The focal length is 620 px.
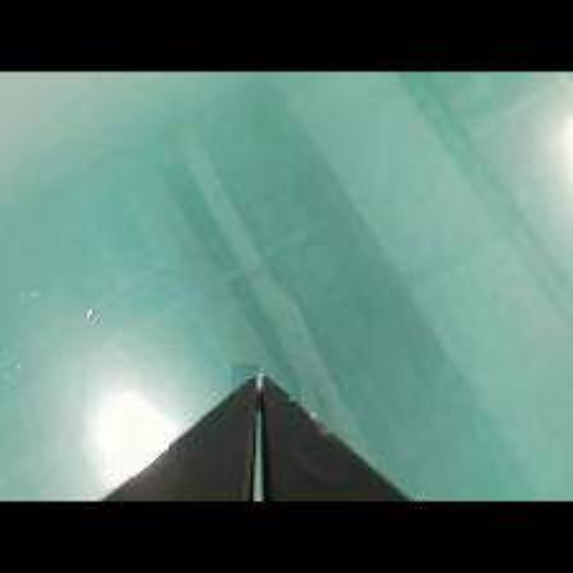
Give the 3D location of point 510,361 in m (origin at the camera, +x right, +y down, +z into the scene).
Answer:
(0.179, 0.048, 0.452)

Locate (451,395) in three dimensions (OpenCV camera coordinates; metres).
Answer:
(0.135, 0.072, 0.448)

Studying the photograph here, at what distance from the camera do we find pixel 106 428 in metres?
0.45

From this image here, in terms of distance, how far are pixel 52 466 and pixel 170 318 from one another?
137 millimetres

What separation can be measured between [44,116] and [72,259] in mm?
121

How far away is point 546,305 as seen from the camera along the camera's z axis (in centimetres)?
46.0

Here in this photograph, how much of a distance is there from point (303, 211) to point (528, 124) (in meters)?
0.19

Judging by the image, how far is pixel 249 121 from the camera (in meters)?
0.49

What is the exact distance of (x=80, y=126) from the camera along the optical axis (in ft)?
1.61

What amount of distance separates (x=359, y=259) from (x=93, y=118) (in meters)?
0.24

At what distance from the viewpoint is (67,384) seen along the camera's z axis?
0.46m

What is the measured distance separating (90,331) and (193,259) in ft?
0.31

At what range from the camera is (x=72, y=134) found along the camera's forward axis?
0.49 metres

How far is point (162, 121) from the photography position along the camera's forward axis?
0.49 meters

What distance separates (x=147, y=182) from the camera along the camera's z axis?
1.586 feet

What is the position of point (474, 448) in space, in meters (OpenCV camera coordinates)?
(0.149, 0.110, 0.441)

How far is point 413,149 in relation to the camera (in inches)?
19.12

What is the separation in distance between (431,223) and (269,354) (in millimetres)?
160
